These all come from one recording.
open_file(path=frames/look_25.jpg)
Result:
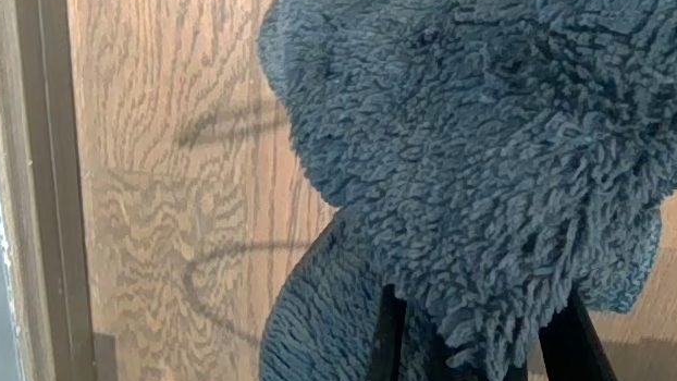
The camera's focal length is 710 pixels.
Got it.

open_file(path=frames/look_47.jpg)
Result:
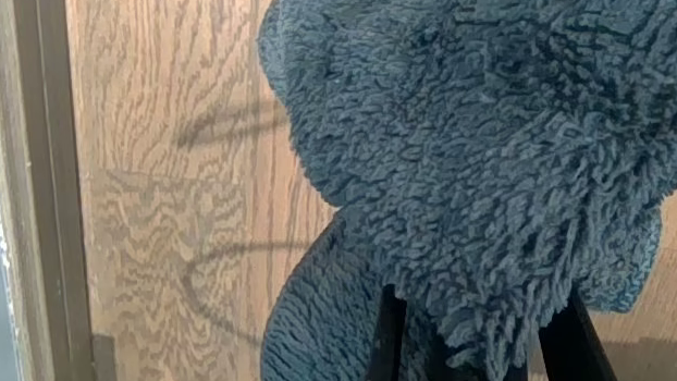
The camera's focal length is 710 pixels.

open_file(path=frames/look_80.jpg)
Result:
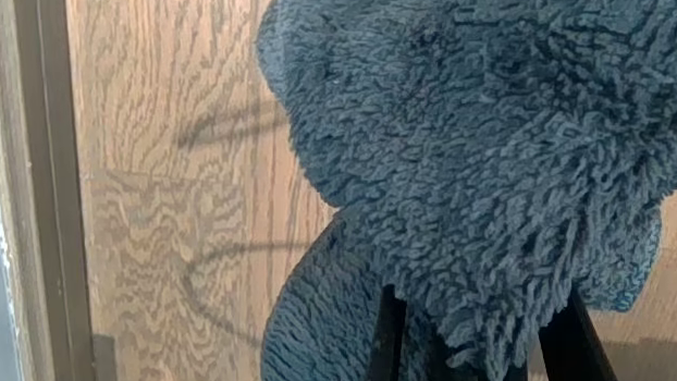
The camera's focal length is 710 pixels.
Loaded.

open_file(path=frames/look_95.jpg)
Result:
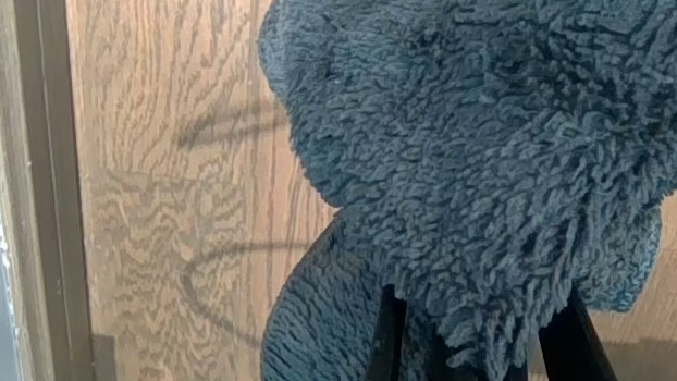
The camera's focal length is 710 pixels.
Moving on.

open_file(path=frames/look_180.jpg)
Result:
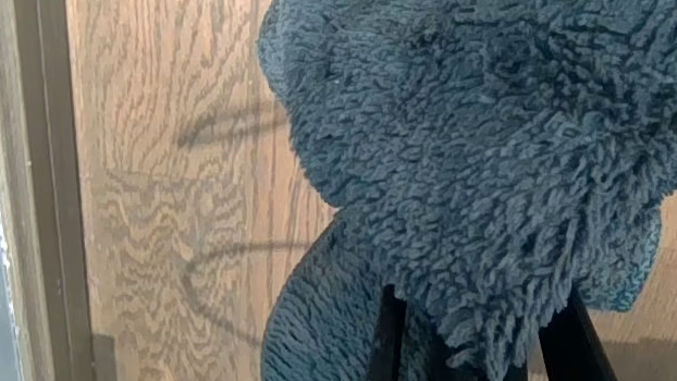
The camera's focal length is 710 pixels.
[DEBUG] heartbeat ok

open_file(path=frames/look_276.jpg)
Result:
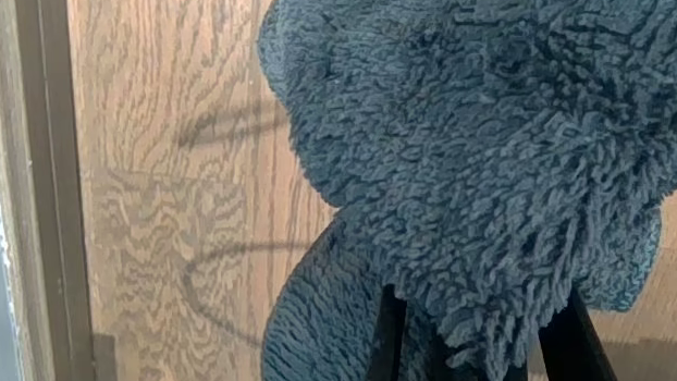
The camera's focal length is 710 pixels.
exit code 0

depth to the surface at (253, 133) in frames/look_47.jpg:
509 millimetres
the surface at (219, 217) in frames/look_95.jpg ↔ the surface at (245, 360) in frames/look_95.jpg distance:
131 millimetres
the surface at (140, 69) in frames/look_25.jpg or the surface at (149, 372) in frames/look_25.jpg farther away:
the surface at (149, 372) in frames/look_25.jpg
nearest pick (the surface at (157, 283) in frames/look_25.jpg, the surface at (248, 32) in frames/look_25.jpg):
the surface at (248, 32) in frames/look_25.jpg
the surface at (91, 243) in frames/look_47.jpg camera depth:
559 millimetres
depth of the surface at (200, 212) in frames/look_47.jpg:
539 millimetres
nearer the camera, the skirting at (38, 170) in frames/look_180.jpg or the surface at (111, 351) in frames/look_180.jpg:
the skirting at (38, 170) in frames/look_180.jpg
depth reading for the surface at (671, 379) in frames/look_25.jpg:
553 millimetres
